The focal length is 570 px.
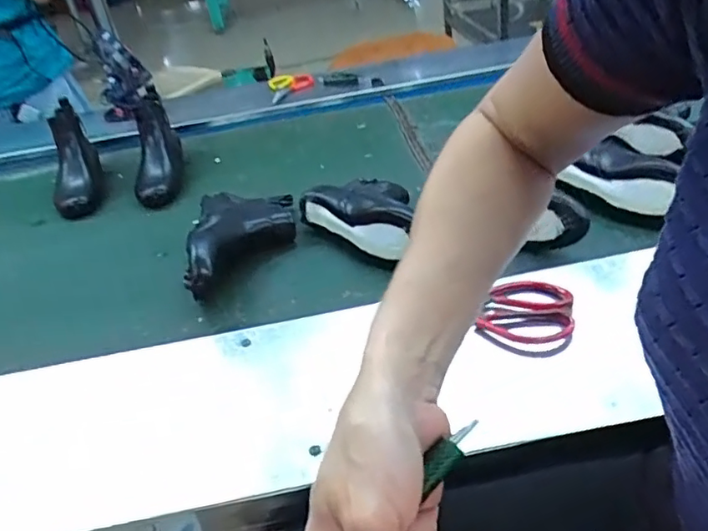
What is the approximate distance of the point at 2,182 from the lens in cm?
126.2

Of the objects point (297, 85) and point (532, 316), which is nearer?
point (532, 316)

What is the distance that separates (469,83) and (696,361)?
1.213 metres

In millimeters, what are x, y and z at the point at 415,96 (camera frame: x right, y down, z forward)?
(141, -390, 1319)

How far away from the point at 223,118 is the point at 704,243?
122.9 cm

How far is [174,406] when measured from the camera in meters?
0.703

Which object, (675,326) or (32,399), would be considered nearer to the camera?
(675,326)

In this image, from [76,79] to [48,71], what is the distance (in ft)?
0.234

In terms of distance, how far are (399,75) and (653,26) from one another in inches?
46.94

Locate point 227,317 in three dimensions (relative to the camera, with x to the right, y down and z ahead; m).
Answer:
(-0.164, 0.068, 0.745)

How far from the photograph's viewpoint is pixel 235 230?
0.828 m

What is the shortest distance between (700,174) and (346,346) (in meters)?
0.551

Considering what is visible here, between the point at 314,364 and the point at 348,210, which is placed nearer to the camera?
the point at 314,364

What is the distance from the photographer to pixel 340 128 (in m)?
1.229

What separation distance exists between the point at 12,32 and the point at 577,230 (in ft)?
4.737

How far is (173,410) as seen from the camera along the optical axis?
0.705 meters

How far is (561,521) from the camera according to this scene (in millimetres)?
480

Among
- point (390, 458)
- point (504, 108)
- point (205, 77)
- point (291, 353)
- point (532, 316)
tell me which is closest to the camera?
point (390, 458)

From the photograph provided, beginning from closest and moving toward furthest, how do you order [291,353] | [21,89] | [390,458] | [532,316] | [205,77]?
1. [390,458]
2. [532,316]
3. [291,353]
4. [21,89]
5. [205,77]

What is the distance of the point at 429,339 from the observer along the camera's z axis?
0.980 feet

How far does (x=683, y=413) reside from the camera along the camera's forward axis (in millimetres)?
233

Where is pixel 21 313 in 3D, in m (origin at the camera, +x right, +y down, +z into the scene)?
(-0.603, 0.087, 1.042)

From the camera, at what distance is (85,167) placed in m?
1.115
